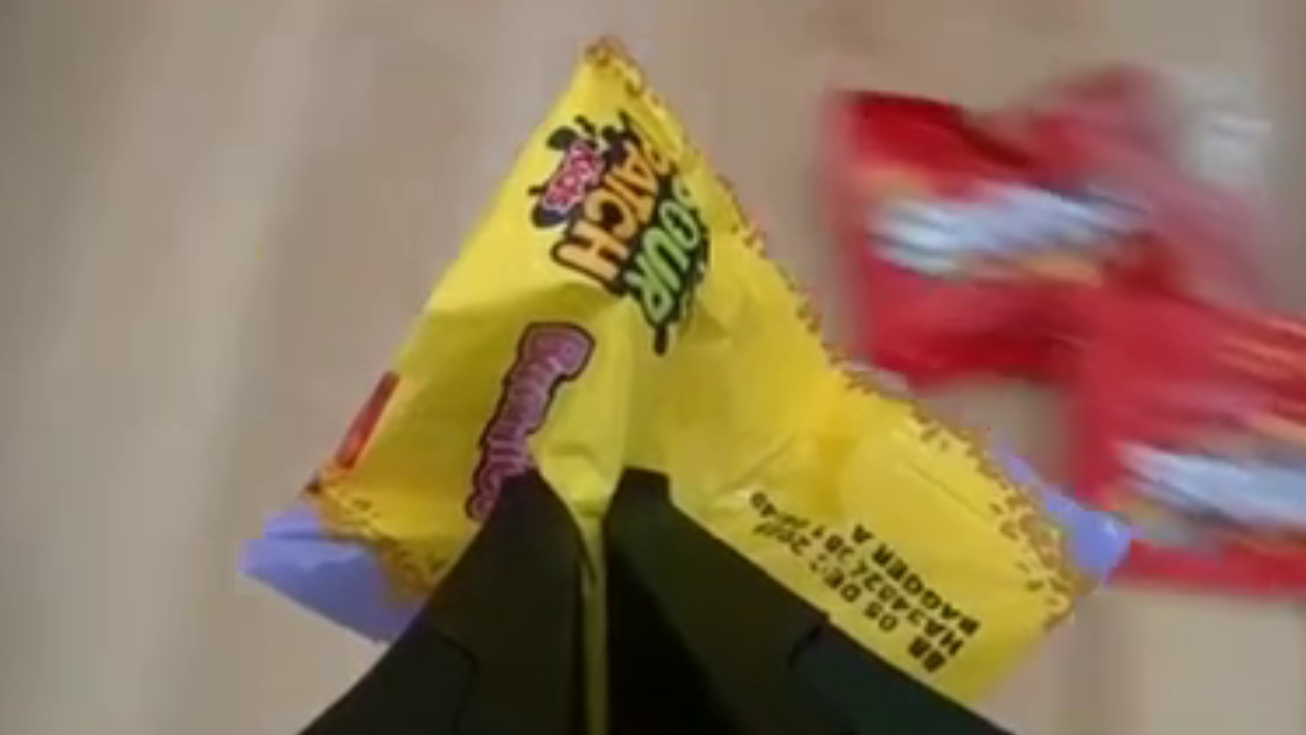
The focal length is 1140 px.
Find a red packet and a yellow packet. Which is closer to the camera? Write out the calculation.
Red packet: pixel (1262, 421), depth: about 23.0 cm
Yellow packet: pixel (614, 348), depth: about 10.4 cm
Compare the depths: 10.4 < 23.0
Closer to the camera: yellow packet
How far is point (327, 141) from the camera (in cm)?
28.8
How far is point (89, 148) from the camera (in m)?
0.292
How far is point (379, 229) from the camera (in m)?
0.279
